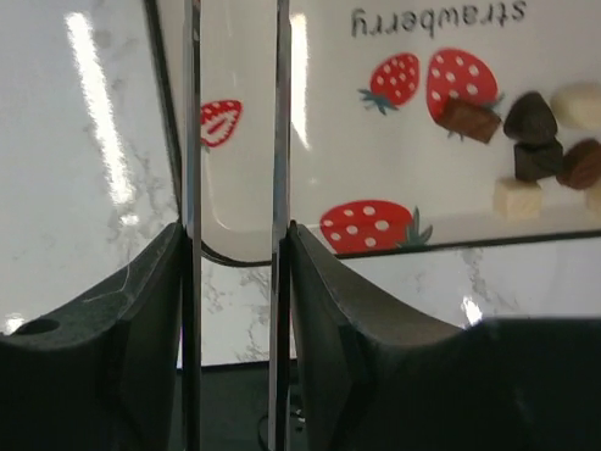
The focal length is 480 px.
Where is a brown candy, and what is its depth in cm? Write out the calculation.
Location: (586, 162)
Endpoints: (568, 151), (598, 181)
Span in pixels = √((598 - 568)² + (181 - 151)²) = 42 px
Actual span ≈ 2.7 cm
Depth = focal length × actual span / span in pixels = 480 × 2.7 / 42 = 30.9 cm
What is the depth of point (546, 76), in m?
0.31
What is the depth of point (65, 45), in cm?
30.6
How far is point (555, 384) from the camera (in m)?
0.03
